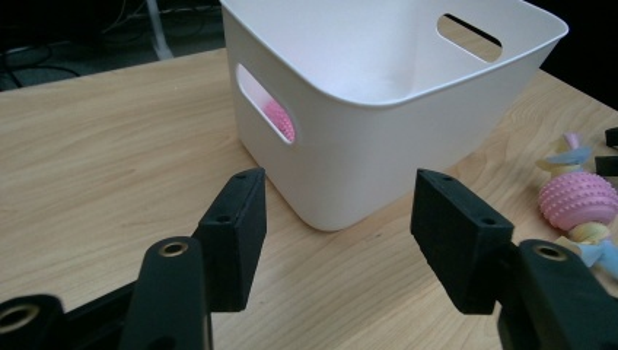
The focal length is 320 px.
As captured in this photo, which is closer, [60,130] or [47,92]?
[60,130]

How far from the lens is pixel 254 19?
10.97 inches

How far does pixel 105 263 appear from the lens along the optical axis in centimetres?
24.1

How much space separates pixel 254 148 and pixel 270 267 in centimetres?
11.0

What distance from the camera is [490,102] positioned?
25.2cm

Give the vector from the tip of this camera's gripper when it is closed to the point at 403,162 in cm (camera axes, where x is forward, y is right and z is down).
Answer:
(12.2, 6.0, -1.7)

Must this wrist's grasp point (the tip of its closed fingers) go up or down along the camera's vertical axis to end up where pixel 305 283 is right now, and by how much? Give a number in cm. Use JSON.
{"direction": "down", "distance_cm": 7.8}

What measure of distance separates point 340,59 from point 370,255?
23.3 centimetres

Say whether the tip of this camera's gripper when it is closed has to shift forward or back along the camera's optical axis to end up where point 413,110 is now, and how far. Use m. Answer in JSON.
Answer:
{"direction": "forward", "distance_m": 0.067}

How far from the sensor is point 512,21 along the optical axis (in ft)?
0.982

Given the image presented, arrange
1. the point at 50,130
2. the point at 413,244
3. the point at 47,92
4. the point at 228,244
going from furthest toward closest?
the point at 47,92, the point at 50,130, the point at 413,244, the point at 228,244

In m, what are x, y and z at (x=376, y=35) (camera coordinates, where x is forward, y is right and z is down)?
(0.380, 0.081, -0.168)

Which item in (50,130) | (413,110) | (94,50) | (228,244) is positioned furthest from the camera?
(94,50)

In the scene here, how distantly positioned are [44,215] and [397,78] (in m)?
0.407

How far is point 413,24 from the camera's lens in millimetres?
379

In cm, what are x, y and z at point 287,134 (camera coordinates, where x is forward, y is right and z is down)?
(32.2, -2.2, -4.1)

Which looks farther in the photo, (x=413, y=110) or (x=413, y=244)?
(x=413, y=244)

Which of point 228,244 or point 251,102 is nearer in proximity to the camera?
point 228,244

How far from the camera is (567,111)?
0.454 m

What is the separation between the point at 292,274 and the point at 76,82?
34.4cm

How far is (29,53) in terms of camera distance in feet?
4.819

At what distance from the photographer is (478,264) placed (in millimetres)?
73

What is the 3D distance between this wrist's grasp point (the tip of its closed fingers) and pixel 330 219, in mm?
147

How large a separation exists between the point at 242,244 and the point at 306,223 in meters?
0.211

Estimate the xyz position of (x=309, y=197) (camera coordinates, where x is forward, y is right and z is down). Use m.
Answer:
(0.242, 0.000, 0.017)

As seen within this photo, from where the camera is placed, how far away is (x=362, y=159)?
199 mm

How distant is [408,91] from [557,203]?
213mm
